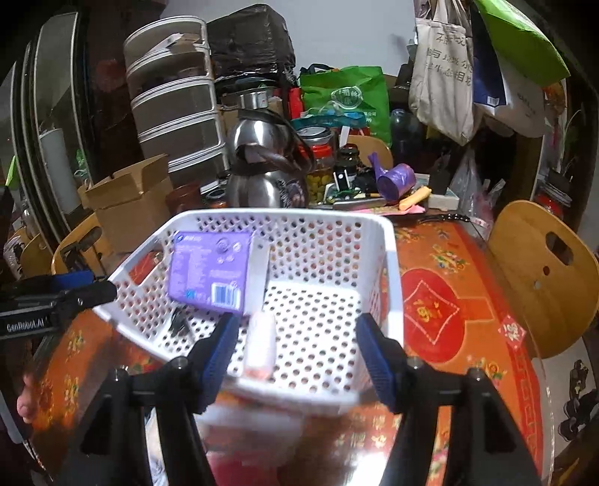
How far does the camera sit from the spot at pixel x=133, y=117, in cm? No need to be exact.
41
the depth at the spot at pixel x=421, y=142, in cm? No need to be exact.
81
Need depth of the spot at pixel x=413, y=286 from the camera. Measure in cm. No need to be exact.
31
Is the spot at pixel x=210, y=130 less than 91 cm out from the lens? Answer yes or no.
Yes.
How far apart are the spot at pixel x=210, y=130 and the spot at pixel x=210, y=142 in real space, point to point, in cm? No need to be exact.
3
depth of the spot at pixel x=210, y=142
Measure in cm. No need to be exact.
50
